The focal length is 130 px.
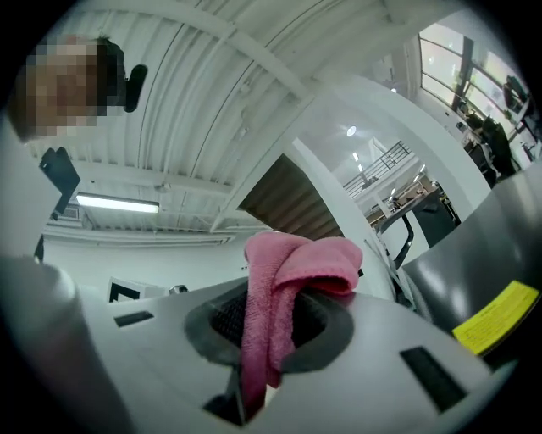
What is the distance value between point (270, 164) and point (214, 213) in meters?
1.517

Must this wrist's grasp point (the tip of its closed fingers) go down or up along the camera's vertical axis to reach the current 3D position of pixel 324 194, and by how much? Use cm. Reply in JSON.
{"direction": "up", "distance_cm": 24.2}

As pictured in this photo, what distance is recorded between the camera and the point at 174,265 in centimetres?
217.8

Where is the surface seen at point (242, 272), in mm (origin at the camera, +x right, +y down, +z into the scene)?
(-646, 1497, 3066)

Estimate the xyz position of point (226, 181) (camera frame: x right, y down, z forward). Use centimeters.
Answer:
(-69.5, -53.6, 206.3)

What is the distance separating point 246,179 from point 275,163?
50.4 cm

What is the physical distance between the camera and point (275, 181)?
209.1 centimetres

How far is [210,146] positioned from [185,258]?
7.597 feet

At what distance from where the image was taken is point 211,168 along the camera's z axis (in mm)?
1728

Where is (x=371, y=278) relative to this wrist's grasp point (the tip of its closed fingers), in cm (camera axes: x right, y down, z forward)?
(84.3, 47.1, 70.0)

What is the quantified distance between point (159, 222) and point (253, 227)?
2111mm

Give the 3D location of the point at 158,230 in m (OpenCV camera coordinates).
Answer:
(-2.294, 0.363, 2.206)

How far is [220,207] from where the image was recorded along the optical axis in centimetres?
237.9

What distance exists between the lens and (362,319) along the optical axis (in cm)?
5.5

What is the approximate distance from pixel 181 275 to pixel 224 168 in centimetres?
224.8

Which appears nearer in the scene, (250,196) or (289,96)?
(289,96)

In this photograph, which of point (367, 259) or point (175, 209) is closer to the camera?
point (367, 259)

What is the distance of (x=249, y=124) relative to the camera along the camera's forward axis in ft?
4.506

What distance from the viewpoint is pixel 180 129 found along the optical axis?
1.109 metres

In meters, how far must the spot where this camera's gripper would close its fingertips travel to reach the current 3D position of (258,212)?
2.465

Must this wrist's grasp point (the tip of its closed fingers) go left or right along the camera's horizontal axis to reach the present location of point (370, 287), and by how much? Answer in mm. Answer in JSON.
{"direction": "right", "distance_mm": 822}

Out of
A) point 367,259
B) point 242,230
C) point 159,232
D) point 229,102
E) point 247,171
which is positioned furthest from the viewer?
point 242,230

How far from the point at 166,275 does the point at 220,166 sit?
230.2 centimetres

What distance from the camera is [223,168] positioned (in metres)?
1.817

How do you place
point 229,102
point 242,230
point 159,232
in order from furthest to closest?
point 242,230
point 159,232
point 229,102

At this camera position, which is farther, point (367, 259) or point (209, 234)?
point (209, 234)

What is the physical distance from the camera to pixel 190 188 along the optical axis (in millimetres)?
1631
